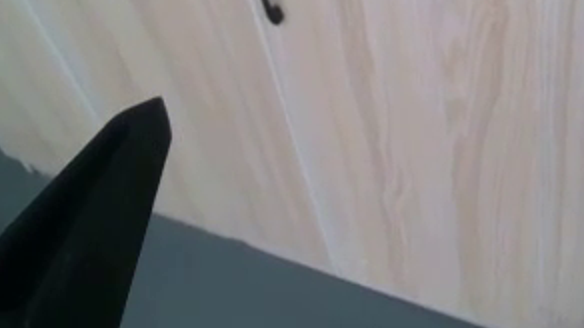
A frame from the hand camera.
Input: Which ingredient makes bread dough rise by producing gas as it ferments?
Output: Yeast
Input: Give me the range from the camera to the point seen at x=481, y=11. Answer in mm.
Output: 564
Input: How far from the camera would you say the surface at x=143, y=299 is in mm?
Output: 1153
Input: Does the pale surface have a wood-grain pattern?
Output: Yes, it does.
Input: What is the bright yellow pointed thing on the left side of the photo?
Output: It's black, not yellow; probably a gripper finger.
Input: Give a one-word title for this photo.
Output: Woodgrain
